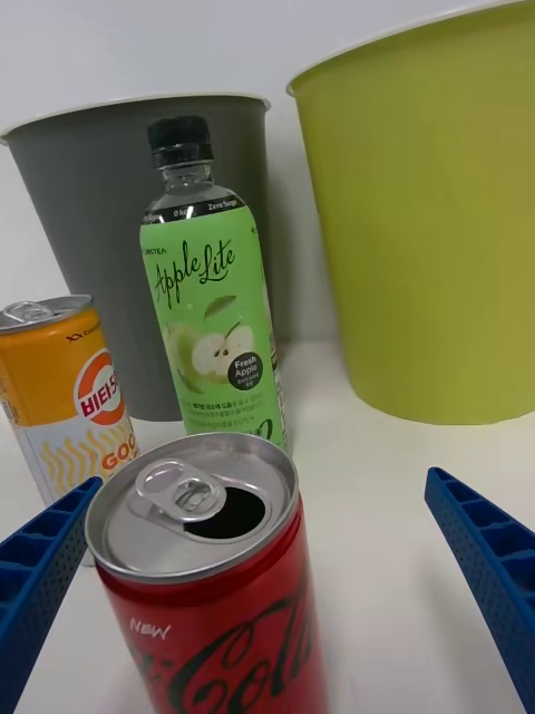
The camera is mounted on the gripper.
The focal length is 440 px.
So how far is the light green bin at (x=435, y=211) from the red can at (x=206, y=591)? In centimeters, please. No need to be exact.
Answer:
They're about 22 centimeters apart.
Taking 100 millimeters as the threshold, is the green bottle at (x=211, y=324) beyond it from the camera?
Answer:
Yes.
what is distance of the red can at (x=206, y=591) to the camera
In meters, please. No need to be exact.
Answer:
Somewhere near 0.09 meters.
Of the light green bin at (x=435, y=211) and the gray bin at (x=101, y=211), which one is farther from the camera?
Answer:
Farther: the gray bin
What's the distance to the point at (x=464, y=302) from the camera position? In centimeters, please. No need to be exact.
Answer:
26 centimeters.
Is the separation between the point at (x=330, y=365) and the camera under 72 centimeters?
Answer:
Yes.
